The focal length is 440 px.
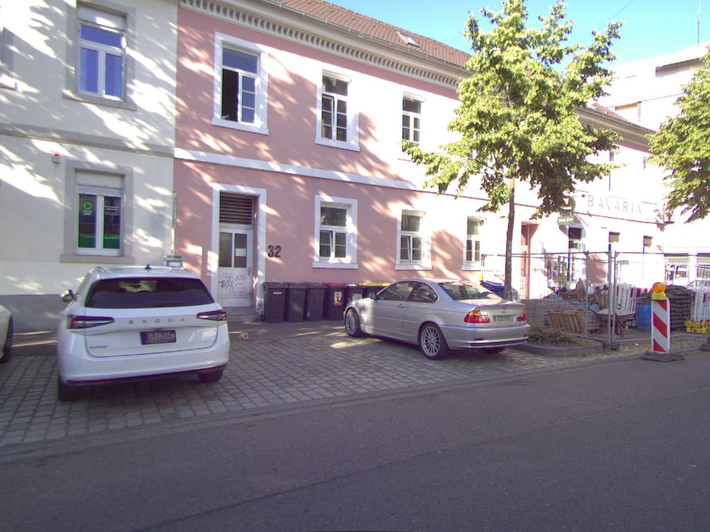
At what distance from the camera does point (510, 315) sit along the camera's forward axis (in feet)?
24.3

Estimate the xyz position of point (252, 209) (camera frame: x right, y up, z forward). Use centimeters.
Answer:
(-297, 158, 1267)

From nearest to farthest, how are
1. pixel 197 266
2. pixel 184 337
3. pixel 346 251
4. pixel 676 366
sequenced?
1. pixel 184 337
2. pixel 676 366
3. pixel 197 266
4. pixel 346 251

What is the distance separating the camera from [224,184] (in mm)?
11765

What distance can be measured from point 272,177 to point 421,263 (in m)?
5.82

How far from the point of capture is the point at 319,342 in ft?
28.8

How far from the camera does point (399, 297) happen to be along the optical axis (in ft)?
27.8

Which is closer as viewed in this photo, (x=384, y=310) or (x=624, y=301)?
(x=384, y=310)

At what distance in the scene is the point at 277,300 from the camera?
38.7ft

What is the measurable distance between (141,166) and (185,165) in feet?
3.29

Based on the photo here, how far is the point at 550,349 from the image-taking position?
8.33 m

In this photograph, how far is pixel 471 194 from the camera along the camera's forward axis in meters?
16.2

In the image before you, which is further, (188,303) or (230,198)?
(230,198)

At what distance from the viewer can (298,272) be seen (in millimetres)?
12834

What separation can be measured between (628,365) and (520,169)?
523 cm

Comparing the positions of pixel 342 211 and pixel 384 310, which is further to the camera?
pixel 342 211

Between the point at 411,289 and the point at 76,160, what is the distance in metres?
8.17

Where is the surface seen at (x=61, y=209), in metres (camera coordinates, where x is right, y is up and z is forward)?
(-6.63, 1.23, 9.98)

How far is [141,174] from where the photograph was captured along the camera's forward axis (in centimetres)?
1077

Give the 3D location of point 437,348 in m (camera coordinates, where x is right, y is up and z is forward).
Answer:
(1.41, -1.35, 7.41)

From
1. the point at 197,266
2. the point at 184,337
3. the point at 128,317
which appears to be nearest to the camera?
the point at 128,317

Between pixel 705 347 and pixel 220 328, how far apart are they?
33.8 feet

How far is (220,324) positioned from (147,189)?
7213 mm
